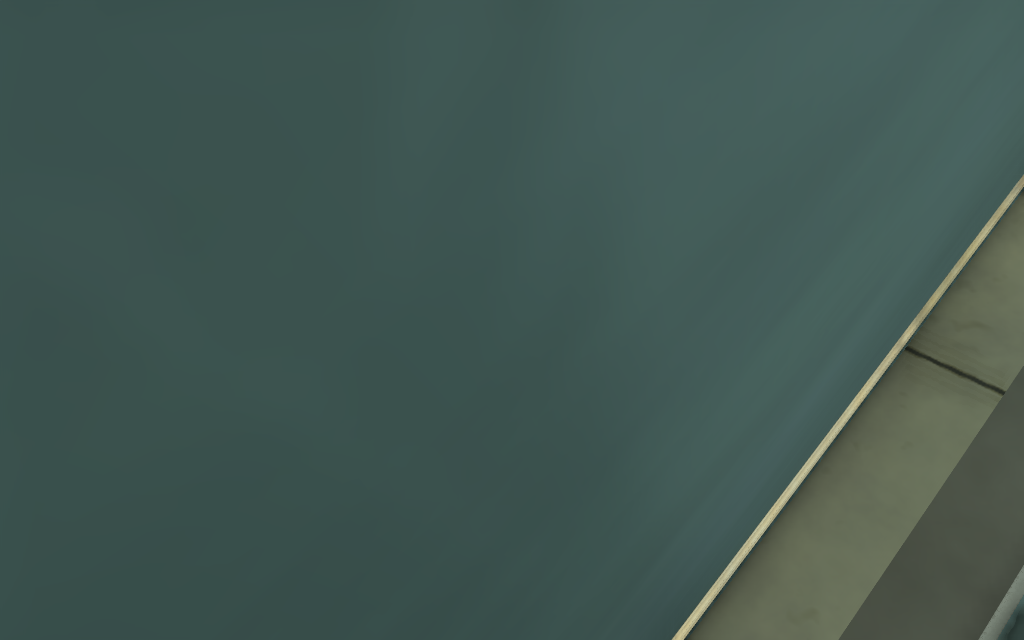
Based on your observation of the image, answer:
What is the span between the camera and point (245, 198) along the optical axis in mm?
67

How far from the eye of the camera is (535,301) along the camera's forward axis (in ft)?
0.390

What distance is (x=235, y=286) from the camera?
0.072 metres

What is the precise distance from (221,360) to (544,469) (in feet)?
0.355

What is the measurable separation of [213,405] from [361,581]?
68mm

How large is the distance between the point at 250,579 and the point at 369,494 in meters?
0.025

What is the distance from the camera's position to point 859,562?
0.644 metres

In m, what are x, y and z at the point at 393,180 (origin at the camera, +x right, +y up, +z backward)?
(-0.017, 0.021, -0.080)

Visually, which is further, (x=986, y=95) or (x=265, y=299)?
(x=986, y=95)

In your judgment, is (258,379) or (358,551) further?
(358,551)

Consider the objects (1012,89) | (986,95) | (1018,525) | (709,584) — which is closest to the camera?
(986,95)

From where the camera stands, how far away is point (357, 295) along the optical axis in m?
0.086

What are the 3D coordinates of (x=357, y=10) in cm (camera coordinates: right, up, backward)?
(-1.9, 3.7, -6.6)

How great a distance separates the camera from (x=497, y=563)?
0.173 meters

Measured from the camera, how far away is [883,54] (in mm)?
187

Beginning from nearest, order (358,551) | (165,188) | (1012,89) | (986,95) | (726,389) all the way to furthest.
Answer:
(165,188)
(358,551)
(726,389)
(986,95)
(1012,89)

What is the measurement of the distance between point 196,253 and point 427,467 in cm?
7.1

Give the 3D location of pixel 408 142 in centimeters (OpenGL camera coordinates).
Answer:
(-1.5, 2.6, -7.9)

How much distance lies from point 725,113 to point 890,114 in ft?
0.461

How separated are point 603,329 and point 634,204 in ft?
0.116

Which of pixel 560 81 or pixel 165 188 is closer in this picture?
pixel 165 188

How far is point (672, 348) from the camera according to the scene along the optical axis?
186mm

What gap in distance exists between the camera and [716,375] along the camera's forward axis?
23.5 cm
